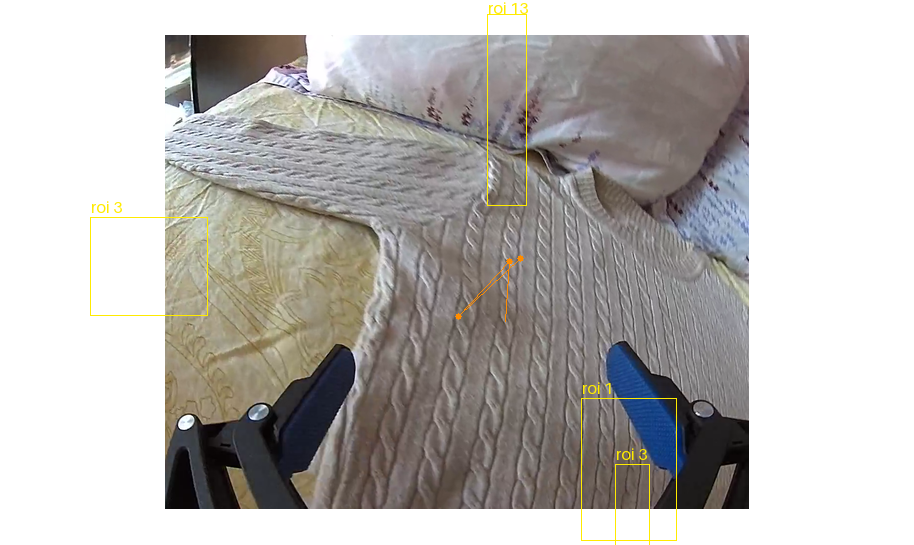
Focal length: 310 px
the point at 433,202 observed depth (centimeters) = 23.2
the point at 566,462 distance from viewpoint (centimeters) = 13.7
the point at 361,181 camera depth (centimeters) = 22.5
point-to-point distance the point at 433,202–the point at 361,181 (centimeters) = 6.1
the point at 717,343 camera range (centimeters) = 22.9
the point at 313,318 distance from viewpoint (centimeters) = 15.8
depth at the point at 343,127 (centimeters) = 28.1
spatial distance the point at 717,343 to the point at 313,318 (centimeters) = 36.8
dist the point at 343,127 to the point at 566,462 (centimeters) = 34.8
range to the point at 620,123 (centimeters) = 24.6
